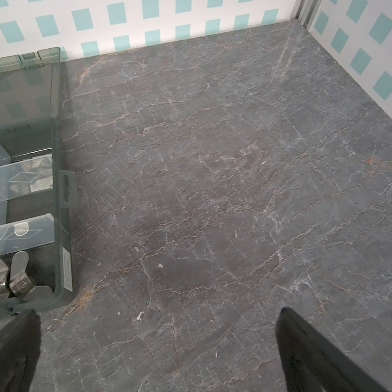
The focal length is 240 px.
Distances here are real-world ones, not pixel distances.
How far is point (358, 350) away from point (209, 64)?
0.39 m

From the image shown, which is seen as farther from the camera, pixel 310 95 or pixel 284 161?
pixel 310 95

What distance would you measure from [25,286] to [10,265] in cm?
3.3

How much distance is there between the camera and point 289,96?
1.249 feet

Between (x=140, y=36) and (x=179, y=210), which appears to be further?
(x=140, y=36)

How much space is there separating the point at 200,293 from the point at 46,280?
0.497 feet

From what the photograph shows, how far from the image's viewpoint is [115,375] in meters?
0.20

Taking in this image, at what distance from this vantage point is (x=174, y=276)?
0.24m

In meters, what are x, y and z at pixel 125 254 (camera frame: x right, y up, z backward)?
(-0.075, -0.057, -0.248)

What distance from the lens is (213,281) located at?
24.7 cm

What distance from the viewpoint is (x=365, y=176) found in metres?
0.32

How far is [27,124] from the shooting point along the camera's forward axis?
258mm

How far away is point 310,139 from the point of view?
0.34m

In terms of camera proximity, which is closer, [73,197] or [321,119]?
[73,197]

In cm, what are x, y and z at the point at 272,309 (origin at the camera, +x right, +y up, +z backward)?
(6.7, -9.7, -24.2)

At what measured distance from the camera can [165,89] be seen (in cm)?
37.1

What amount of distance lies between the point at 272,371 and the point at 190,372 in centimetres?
6.7
